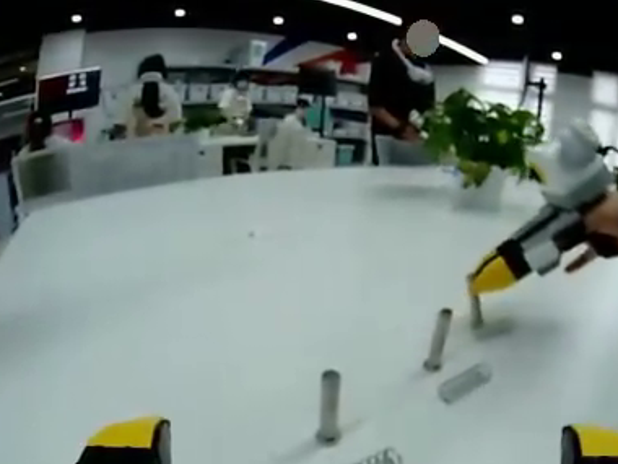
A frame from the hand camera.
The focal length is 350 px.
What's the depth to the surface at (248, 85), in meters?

4.892m

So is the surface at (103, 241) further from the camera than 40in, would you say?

no

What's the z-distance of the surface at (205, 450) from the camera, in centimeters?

19.0cm

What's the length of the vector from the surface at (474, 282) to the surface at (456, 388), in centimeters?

11.3cm

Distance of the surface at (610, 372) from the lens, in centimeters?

22.8cm

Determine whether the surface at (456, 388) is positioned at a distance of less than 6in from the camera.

no

